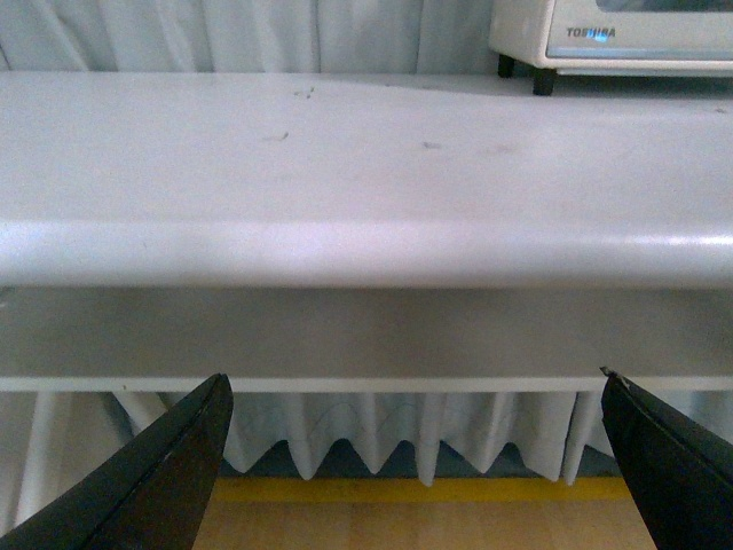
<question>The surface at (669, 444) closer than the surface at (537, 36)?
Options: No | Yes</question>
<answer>Yes</answer>
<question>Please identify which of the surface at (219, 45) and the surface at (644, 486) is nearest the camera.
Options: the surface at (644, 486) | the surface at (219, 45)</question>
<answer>the surface at (644, 486)</answer>
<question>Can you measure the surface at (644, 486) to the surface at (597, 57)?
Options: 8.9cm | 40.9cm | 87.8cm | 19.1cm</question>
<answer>40.9cm</answer>
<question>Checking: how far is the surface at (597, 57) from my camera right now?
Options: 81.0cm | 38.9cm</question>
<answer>38.9cm</answer>
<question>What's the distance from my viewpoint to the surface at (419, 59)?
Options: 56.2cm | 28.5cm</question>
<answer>56.2cm</answer>
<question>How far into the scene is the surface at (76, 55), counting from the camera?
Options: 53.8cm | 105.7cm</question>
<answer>53.8cm</answer>
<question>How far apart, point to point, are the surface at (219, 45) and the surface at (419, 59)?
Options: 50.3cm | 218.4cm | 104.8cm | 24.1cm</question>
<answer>24.1cm</answer>
